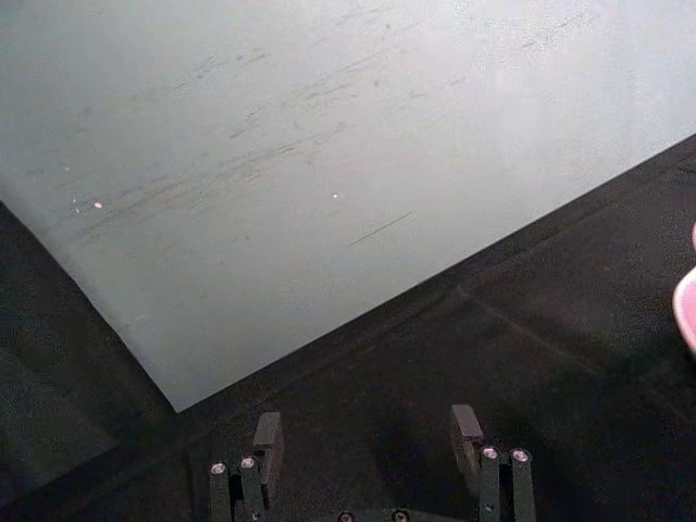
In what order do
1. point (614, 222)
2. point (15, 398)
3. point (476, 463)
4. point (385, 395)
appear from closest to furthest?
point (476, 463) → point (385, 395) → point (614, 222) → point (15, 398)

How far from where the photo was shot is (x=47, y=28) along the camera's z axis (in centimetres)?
52.6

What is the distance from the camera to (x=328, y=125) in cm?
67.8

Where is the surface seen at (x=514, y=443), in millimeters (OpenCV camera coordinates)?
(107, 122, 276)

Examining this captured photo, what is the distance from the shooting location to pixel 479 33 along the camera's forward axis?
71.3 cm

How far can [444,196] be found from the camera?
0.788m

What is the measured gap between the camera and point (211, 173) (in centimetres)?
64.3

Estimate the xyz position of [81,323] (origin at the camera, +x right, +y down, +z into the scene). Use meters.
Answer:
(-0.375, 0.096, 0.592)

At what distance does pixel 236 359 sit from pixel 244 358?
0.013m

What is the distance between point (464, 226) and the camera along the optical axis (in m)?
0.826

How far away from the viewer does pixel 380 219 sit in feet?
2.492

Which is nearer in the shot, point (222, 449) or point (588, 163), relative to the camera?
point (222, 449)

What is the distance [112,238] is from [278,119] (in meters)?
0.303

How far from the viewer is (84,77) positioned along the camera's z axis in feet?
1.816

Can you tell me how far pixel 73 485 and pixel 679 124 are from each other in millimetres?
1235

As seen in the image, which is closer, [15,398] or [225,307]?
[15,398]

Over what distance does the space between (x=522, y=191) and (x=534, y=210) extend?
54mm

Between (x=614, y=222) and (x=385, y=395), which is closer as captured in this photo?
(x=385, y=395)

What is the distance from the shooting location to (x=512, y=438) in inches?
10.98

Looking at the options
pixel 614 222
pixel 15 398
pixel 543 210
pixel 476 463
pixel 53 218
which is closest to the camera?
pixel 476 463

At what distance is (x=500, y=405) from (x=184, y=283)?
53.3 centimetres

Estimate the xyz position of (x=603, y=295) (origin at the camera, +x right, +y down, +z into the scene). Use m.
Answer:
(0.211, 0.034, 0.355)

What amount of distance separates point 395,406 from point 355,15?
569mm
